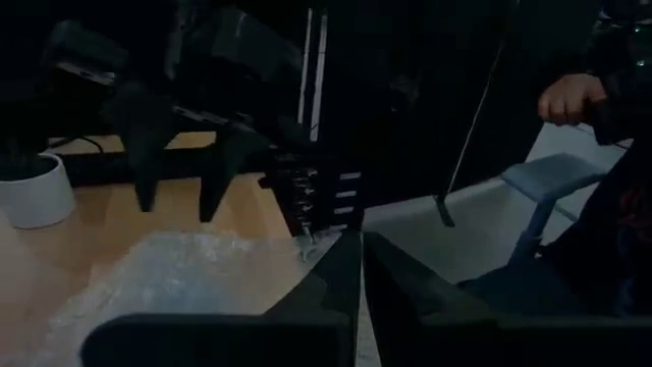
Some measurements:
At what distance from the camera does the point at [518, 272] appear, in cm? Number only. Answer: 61.8
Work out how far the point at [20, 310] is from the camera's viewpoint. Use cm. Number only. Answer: 33.7
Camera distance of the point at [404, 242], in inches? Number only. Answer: 62.2
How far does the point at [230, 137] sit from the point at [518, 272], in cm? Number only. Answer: 59.6
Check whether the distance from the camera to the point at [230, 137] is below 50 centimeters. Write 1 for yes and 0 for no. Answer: 1
